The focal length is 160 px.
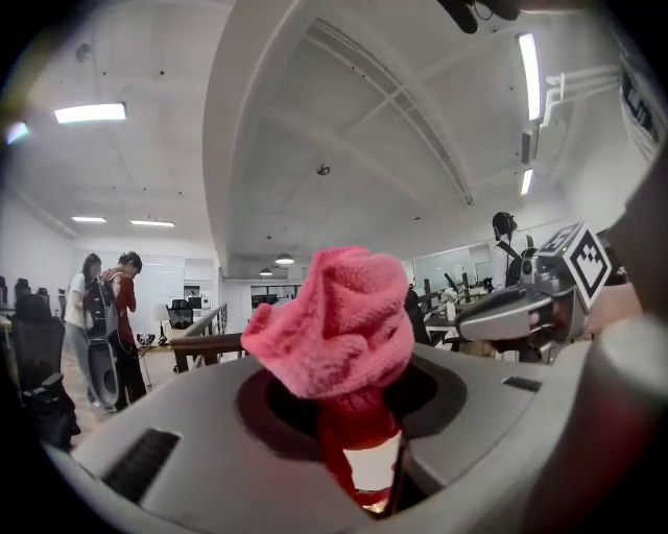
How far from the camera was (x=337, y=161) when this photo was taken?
262.4cm

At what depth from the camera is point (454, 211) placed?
4.423 metres

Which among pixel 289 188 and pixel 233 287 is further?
pixel 233 287

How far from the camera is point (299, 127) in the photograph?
1.857 meters

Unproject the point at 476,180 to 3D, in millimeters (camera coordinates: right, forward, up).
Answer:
(3263, 3016, 2022)

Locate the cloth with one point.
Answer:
(335, 319)

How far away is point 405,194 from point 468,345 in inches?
143.72

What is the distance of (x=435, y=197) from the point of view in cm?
400.3

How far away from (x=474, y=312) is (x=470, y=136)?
341.9 centimetres

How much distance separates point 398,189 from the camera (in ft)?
11.769

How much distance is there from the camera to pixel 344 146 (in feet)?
7.603

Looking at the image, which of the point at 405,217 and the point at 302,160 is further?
the point at 405,217

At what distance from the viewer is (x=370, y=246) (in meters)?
6.598

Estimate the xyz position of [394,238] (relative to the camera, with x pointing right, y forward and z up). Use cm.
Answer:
(186.5, 598.1, 90.0)

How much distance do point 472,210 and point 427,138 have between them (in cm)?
336.3

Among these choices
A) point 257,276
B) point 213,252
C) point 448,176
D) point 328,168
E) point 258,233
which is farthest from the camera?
point 257,276

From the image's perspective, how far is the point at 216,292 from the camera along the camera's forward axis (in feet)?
12.106

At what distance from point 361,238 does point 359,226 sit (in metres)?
0.949
